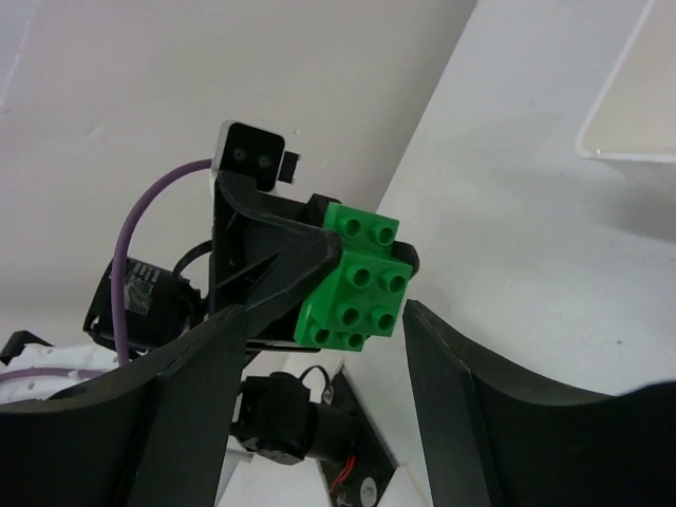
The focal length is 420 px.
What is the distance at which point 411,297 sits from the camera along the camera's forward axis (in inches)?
20.21

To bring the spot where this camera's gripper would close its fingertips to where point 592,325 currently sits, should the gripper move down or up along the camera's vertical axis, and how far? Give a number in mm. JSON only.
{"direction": "down", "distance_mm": 31}

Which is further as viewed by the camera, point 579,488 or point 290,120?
point 290,120

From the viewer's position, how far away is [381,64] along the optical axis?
701mm

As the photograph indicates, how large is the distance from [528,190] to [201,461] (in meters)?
0.389

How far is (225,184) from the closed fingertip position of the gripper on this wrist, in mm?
117

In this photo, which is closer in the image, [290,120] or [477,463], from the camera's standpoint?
[477,463]

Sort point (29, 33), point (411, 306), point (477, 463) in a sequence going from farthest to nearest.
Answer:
point (29, 33) → point (411, 306) → point (477, 463)

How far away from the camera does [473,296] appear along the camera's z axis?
41.7 cm

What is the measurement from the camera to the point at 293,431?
1.445ft

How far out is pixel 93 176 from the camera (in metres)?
0.618

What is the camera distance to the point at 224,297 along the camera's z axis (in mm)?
210

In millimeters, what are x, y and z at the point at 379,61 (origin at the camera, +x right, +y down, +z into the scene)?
(67, -327, 698)

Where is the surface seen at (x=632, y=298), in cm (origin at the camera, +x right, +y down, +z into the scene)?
(19.8, 2.8, 27.9)

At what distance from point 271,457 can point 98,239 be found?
43.4 centimetres

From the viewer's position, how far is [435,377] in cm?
9.9

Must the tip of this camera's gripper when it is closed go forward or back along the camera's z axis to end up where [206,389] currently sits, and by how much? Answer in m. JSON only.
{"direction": "back", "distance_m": 0.046}

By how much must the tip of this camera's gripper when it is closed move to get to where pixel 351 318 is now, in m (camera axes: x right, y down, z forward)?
(0.010, 0.006, 0.021)

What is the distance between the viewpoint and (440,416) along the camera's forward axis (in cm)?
9.5

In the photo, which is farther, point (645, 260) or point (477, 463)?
point (645, 260)

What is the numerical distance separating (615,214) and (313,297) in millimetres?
264

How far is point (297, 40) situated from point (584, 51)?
1.373 ft

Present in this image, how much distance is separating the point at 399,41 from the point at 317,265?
65.9 centimetres

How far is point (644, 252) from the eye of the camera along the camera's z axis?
0.282 meters

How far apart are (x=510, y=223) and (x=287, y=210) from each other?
243 mm

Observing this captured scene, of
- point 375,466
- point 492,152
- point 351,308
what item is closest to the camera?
point 351,308

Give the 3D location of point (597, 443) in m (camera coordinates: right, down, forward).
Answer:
(0.027, 0.019, 0.043)
